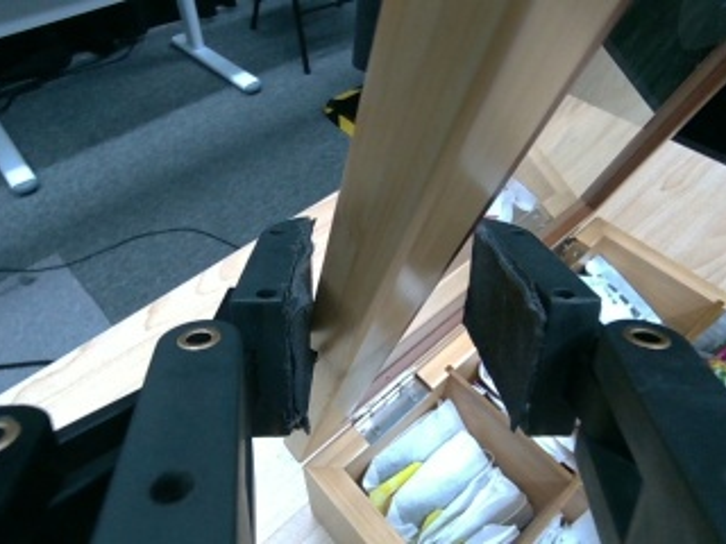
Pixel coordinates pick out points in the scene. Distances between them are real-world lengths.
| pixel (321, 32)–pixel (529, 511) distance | 2102 millimetres |
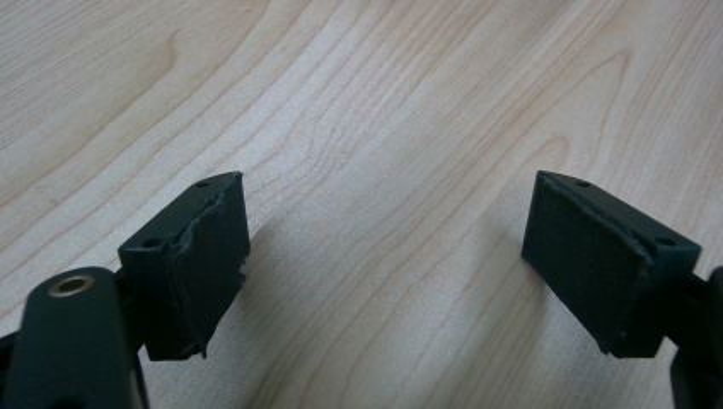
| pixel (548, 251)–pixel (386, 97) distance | 71 millimetres |
